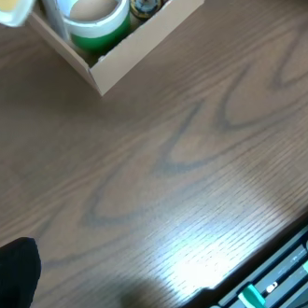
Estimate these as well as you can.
Camera view: the box at pixel (142,45) left or right of the gripper? left
To aim at the box at pixel (142,45), must I shift up or down in what my camera sees? up
